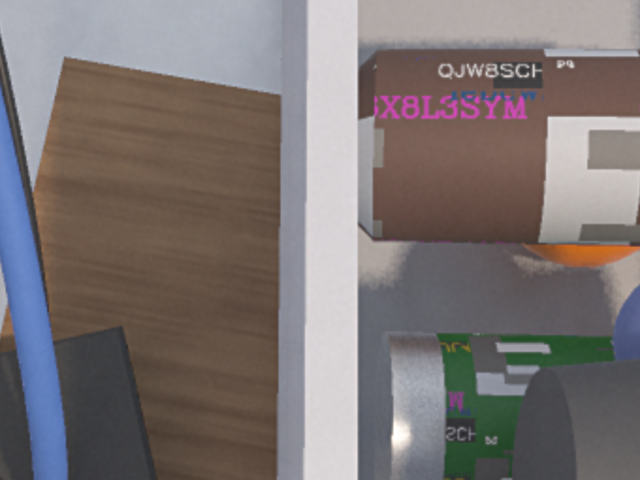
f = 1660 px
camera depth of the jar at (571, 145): 517 mm
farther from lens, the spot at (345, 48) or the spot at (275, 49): the spot at (275, 49)
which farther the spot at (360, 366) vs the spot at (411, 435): the spot at (360, 366)
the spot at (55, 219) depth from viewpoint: 633 mm
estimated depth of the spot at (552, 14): 663 mm
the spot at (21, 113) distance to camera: 646 mm
